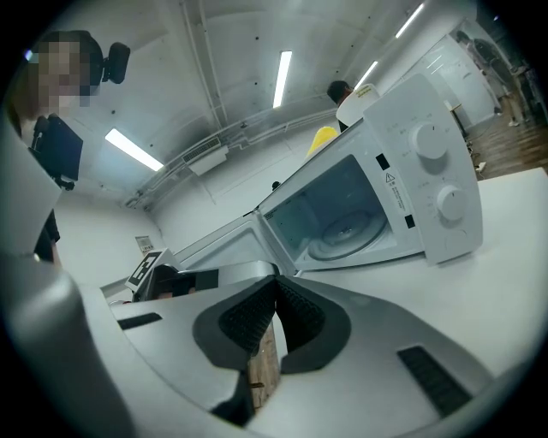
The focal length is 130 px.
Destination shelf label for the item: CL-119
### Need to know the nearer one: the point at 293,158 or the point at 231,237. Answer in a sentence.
Comparing how far the point at 293,158 and the point at 231,237 are from the camera, the nearer is the point at 231,237.

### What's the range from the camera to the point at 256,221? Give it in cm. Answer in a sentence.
The point at 256,221 sits 38.0 cm from the camera.

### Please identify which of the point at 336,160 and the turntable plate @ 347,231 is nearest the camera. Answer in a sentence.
Comparing the point at 336,160 with the turntable plate @ 347,231, the nearer to the camera is the point at 336,160.

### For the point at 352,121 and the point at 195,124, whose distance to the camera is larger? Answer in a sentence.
Of the point at 352,121 and the point at 195,124, the more remote from the camera is the point at 195,124.

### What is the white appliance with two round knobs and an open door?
A microwave oven

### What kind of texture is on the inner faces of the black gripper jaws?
A bumpy, grid-like texture

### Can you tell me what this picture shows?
A wide-angle view past a grey gripper's dark jaws shows an open white microwave on a white surface, with people in a room lit by ceiling strip lights.

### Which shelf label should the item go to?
The item should go to the shelf labelled CL-119.

